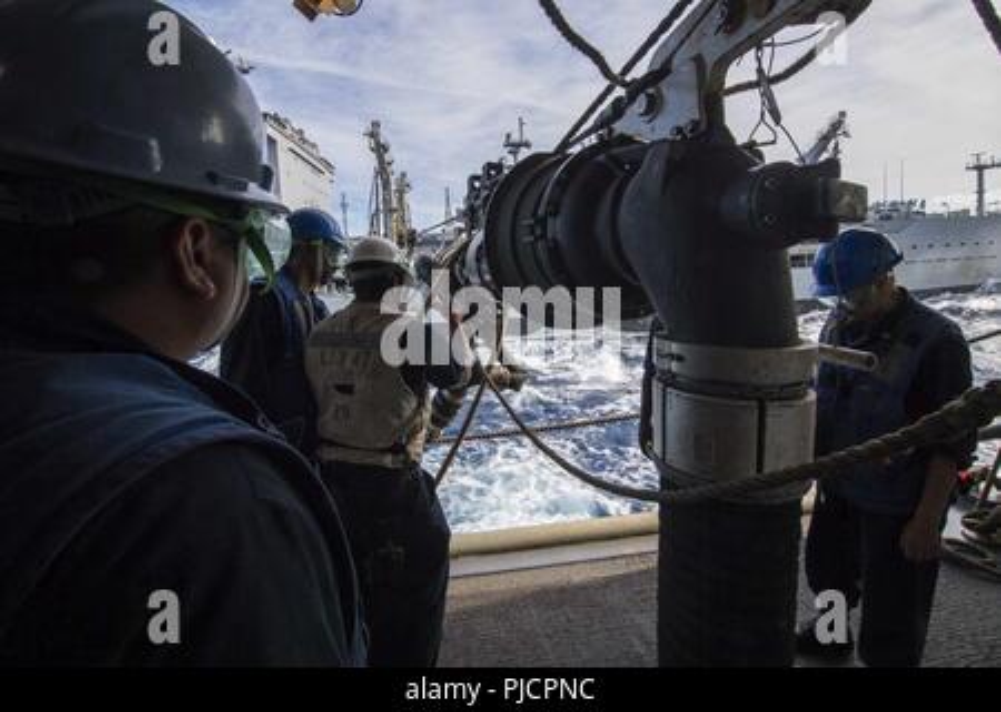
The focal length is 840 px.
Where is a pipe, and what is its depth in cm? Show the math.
Pixel: (739, 314)
Edges: (690, 145), (735, 661)
Size in the image = √((735 − 690)² + (661 − 145)²) = 518 px
Physical size ≈ 101.4 cm
Depth = focal length × physical size ÷ size in the image = 840 × 101.4 ÷ 518 = 164.4 cm
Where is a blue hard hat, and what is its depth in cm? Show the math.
Pixel: (855, 261)
Edges: (815, 281), (893, 243)
Size in the image = √((893 − 815)² + (281 − 243)²) = 87 px
Physical size ≈ 30.0 cm
Depth = focal length × physical size ÷ size in the image = 840 × 30.0 ÷ 87 = 289.7 cm
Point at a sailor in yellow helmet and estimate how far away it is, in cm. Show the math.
Pixel: (385, 452)
Edges: (368, 239), (408, 666)
Size in the image = √((408 − 368)² + (666 − 239)²) = 429 px
Physical size ≈ 154.7 cm
Depth = focal length × physical size ÷ size in the image = 840 × 154.7 ÷ 429 = 302.9 cm
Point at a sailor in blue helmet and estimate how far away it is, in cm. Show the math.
Pixel: (890, 492)
Edges: (877, 661), (881, 234)
Size in the image = √((881 − 877)² + (661 − 234)²) = 427 px
Physical size ≈ 144.5 cm
Depth = focal length × physical size ÷ size in the image = 840 × 144.5 ÷ 427 = 284.3 cm
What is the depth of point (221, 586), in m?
1.17
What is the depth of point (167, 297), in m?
1.43
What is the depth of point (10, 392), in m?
1.24
